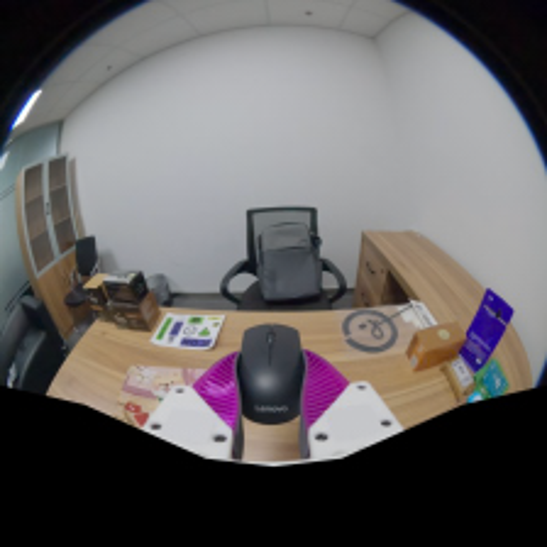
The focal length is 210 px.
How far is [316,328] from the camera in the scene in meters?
0.549

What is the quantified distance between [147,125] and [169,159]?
1.443ft

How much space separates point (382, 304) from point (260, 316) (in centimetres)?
71.7

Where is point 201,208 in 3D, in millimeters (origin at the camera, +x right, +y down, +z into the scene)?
(-586, -516, 1610)

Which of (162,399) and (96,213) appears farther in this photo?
(96,213)

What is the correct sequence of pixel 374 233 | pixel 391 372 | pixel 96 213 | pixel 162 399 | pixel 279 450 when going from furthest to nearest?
pixel 96 213 → pixel 374 233 → pixel 391 372 → pixel 162 399 → pixel 279 450

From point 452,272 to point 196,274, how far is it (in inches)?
76.87

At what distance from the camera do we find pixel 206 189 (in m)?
1.533

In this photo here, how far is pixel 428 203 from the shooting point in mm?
1073

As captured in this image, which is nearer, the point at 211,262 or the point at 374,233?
the point at 374,233

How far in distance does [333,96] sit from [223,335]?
1.690 m

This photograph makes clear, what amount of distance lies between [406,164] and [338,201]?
656 millimetres

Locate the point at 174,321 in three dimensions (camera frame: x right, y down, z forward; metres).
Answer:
(-0.304, 0.149, 0.594)

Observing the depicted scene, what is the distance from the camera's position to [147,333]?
1.760 ft

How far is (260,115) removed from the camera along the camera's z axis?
1.244 m

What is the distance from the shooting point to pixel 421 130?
2.958ft

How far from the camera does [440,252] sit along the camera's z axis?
0.931 m

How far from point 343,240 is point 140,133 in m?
2.009

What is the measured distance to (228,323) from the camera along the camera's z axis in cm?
58.7

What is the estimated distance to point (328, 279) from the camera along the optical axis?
6.310ft

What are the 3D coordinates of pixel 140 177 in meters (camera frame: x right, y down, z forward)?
(-1.167, -0.835, 1.456)

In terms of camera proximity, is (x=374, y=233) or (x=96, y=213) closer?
(x=374, y=233)

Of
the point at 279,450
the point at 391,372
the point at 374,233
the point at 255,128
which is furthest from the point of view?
the point at 255,128
